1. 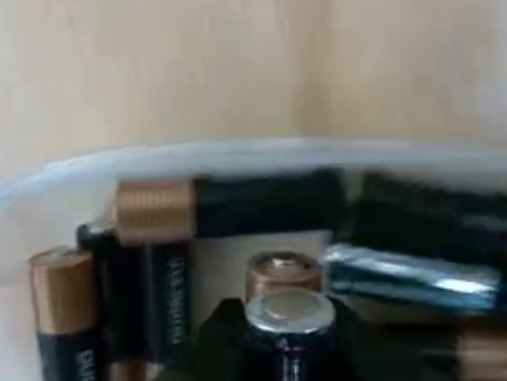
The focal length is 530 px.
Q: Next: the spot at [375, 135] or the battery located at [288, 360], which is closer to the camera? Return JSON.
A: {"estimate": "battery located at [288, 360]"}
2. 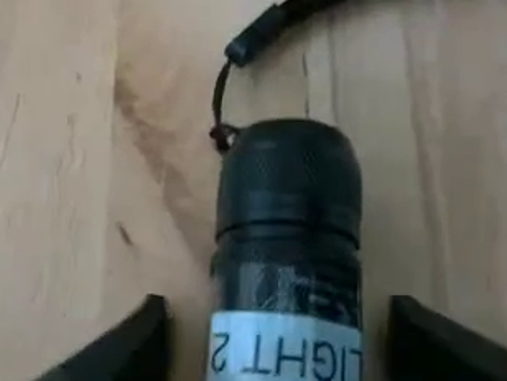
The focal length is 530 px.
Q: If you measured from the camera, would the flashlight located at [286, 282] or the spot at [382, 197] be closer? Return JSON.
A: {"estimate": "flashlight located at [286, 282]"}
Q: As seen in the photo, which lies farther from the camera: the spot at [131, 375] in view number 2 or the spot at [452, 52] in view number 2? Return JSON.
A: {"estimate": "spot at [452, 52] in view number 2"}
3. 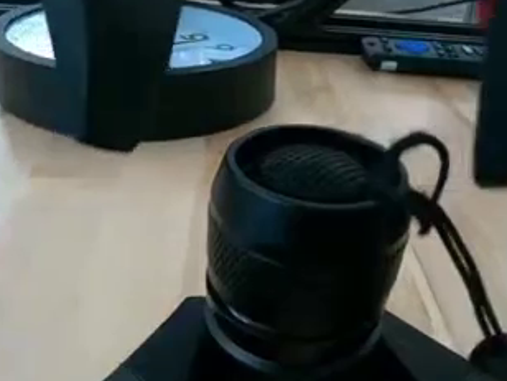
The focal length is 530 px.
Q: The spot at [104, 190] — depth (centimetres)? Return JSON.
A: {"estimate_cm": 26.4}
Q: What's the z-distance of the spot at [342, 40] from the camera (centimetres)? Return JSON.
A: {"estimate_cm": 49.4}
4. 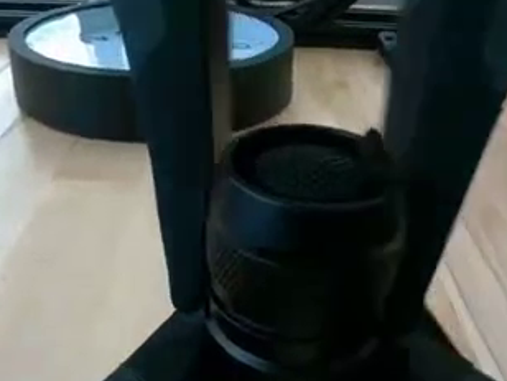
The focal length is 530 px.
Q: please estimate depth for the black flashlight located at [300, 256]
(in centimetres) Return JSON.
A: {"estimate_cm": 6.8}
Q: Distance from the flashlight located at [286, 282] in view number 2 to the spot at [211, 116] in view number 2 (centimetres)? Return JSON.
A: {"estimate_cm": 5.0}
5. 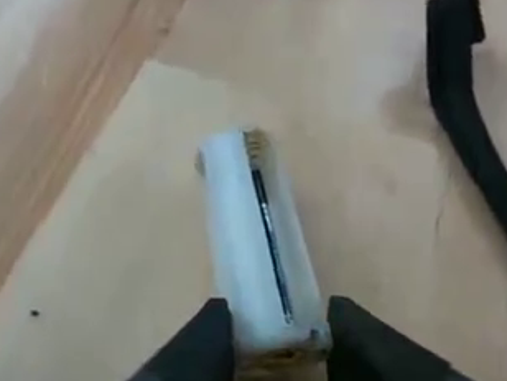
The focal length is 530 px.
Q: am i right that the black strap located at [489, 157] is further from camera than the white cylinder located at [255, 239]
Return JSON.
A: {"estimate": true}
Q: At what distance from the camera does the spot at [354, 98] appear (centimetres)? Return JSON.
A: {"estimate_cm": 16.9}
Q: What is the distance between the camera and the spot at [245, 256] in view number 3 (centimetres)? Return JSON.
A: {"estimate_cm": 7.1}
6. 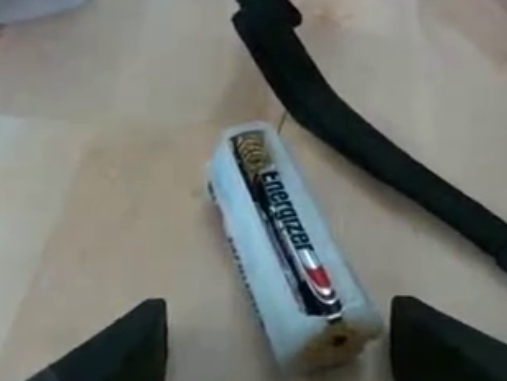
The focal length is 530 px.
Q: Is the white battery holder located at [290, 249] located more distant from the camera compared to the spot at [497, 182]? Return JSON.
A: {"estimate": false}
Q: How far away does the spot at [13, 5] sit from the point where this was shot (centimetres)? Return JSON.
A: {"estimate_cm": 18.5}
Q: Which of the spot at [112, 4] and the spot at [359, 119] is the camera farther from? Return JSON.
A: {"estimate": "spot at [112, 4]"}
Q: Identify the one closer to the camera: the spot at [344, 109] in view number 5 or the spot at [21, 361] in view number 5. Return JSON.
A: {"estimate": "spot at [21, 361] in view number 5"}
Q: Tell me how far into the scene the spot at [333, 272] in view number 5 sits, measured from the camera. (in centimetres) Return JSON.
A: {"estimate_cm": 12.7}
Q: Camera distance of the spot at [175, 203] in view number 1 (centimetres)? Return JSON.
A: {"estimate_cm": 10.0}
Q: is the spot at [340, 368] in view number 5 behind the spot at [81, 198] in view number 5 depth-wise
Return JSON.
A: {"estimate": false}
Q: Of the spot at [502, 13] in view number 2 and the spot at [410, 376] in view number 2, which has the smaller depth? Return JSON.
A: {"estimate": "spot at [410, 376] in view number 2"}
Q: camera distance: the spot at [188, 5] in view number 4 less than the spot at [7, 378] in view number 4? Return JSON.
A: {"estimate": true}
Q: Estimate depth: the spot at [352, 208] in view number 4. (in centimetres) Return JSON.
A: {"estimate_cm": 6.7}
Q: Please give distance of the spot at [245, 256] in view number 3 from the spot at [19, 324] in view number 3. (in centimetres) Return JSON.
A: {"estimate_cm": 14.5}
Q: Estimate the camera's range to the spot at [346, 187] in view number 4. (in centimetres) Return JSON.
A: {"estimate_cm": 7.4}
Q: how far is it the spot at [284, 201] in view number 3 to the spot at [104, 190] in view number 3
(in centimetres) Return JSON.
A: {"estimate_cm": 21.2}
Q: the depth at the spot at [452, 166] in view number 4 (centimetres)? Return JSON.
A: {"estimate_cm": 7.8}
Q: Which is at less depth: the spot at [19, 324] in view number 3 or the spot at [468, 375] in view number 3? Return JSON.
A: {"estimate": "spot at [468, 375] in view number 3"}
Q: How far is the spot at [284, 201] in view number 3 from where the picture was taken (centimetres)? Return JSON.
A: {"estimate_cm": 6.7}
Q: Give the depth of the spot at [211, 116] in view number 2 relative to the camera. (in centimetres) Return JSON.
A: {"estimate_cm": 12.1}
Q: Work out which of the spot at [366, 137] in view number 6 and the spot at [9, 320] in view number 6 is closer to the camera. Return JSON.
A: {"estimate": "spot at [9, 320] in view number 6"}
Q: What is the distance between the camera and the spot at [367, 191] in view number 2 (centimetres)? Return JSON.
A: {"estimate_cm": 11.6}
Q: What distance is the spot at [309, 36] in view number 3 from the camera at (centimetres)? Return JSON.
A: {"estimate_cm": 49.1}
